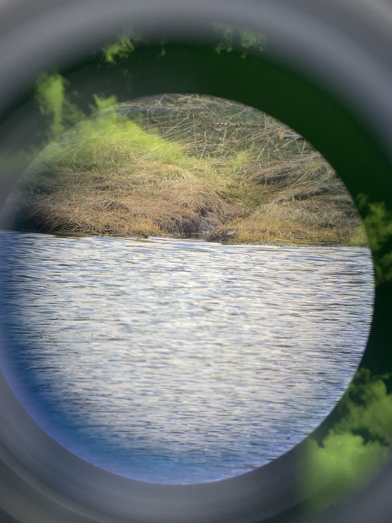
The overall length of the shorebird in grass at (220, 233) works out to 0.9 feet.
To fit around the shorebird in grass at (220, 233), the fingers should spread 0.4 feet.
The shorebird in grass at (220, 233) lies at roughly 14.6 feet from the camera.
